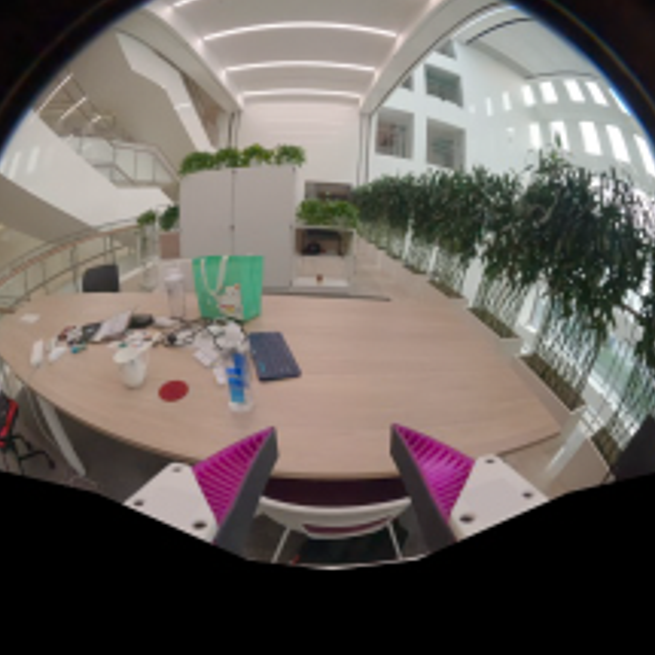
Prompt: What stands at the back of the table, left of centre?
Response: It is a green bag with pale handles.

Prompt: What is the distance between the camera and the surface at (233, 324)? I need it in mm. Leave out the unit.
Response: 940

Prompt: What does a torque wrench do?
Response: It tightens a bolt or nut to a chosen torque.

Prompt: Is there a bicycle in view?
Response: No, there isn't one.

Prompt: How much distance separates the camera from the surface at (138, 330)? I need it in mm. Leave out the unit.
Response: 902

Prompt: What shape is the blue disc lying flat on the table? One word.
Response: The disc is red, and it's round.

Prompt: Which sits in front relative to the camera, the point near (233, 284) or the dark notebook near (275, 354)?
Response: dark notebook

